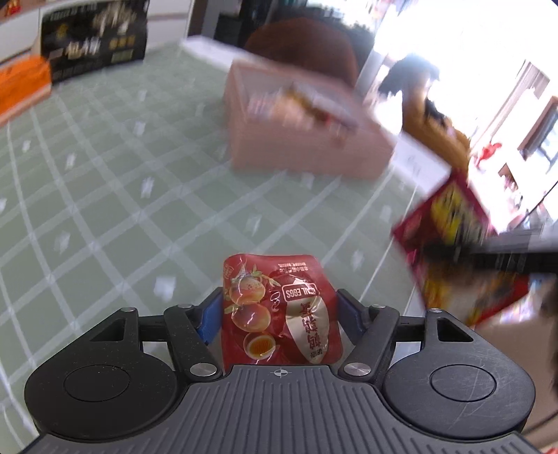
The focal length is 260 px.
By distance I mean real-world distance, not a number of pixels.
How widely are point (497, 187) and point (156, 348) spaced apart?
4.076 metres

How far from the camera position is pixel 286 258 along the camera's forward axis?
0.494 ft

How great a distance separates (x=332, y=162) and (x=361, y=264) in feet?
0.408

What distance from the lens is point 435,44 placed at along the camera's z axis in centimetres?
276.3

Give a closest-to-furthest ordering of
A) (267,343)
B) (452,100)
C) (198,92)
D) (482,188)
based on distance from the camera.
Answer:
1. (267,343)
2. (198,92)
3. (482,188)
4. (452,100)

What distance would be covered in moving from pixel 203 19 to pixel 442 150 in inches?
113.39

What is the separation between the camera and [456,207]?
17.7 cm

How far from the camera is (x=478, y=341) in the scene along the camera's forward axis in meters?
0.060

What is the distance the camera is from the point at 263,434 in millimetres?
40

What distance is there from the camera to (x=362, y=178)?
0.329 m

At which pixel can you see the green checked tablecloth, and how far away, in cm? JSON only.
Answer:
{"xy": [105, 217], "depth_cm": 19.3}

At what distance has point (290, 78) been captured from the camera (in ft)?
1.228

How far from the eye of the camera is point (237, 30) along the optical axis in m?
1.683

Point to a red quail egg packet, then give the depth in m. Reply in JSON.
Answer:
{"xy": [279, 311], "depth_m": 0.129}

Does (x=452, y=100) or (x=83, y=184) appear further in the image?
(x=452, y=100)

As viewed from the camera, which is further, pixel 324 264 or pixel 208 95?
pixel 208 95

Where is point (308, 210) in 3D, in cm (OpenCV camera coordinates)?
(3.1, -2.2, 27.0)

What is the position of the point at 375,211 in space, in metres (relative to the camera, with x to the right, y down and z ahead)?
(0.118, -0.025, 0.306)

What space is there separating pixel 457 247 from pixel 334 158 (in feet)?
0.559
